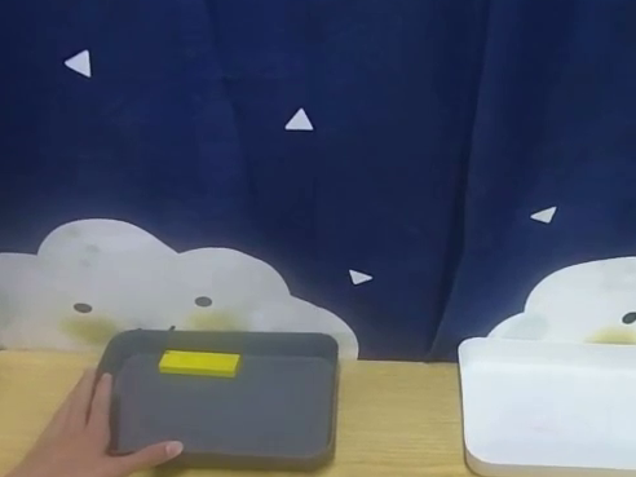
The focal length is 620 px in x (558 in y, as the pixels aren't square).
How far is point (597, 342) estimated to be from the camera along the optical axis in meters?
0.675

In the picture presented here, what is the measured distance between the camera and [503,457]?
0.597m

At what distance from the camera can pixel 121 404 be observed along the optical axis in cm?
68.5

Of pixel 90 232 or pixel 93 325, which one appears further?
pixel 93 325

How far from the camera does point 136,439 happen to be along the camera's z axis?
652 millimetres

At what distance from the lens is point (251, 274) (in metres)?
0.670

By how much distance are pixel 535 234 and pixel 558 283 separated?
0.276ft

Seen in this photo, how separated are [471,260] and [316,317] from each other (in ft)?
0.640

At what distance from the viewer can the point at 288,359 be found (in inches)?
28.76

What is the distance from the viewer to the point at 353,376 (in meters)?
0.713

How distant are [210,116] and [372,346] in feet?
1.125

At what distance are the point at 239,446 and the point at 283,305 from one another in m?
0.175

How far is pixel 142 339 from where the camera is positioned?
74.1 centimetres

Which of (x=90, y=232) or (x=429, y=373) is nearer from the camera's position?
(x=90, y=232)

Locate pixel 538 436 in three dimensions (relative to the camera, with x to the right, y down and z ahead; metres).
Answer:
(0.231, 0.230, 0.615)

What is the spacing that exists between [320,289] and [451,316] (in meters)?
0.147

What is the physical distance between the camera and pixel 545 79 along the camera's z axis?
507 millimetres

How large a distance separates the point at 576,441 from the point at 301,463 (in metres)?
0.288

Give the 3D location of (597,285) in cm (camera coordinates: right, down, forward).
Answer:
(30.1, 5.6, 64.6)

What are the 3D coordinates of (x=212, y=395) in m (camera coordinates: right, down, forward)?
(-0.119, 0.198, 0.694)
